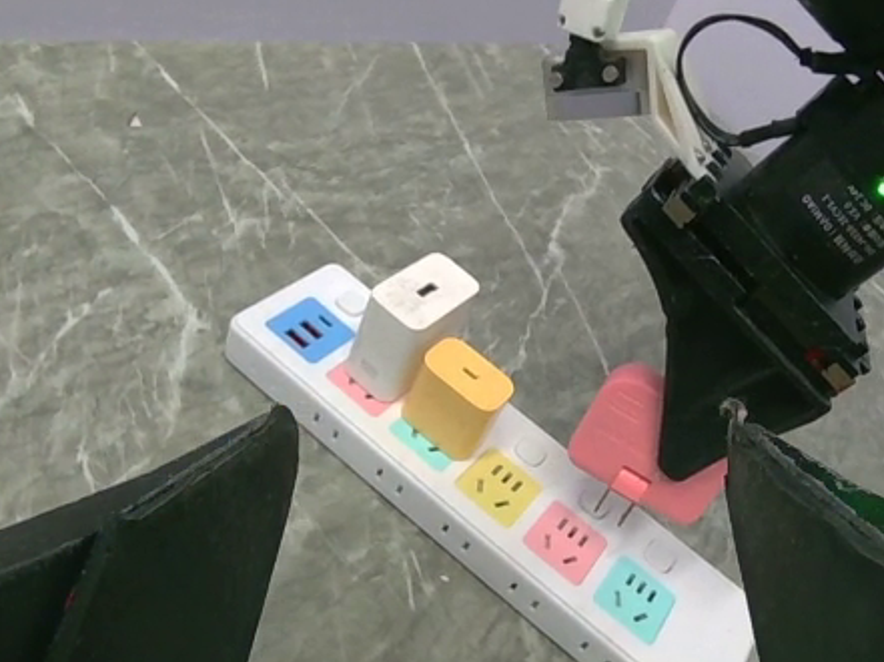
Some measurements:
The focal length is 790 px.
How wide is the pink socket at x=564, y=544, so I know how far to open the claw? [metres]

approximately 0.034 m

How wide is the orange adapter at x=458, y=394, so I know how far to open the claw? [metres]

approximately 0.042 m

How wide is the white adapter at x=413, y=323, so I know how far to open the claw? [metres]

approximately 0.037 m

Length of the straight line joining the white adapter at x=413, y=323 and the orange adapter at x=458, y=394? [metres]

approximately 0.038 m

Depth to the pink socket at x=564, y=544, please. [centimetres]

approximately 37.6 cm

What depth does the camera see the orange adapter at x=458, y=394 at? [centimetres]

approximately 36.1 cm

